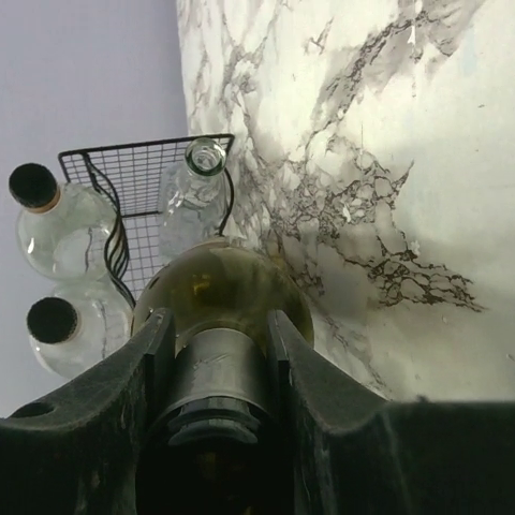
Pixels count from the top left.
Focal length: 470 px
> Range to the bottle at (65, 220)?
40.4 centimeters.
> Find the true width of the bottle at (65, 220).
8.2 centimeters.
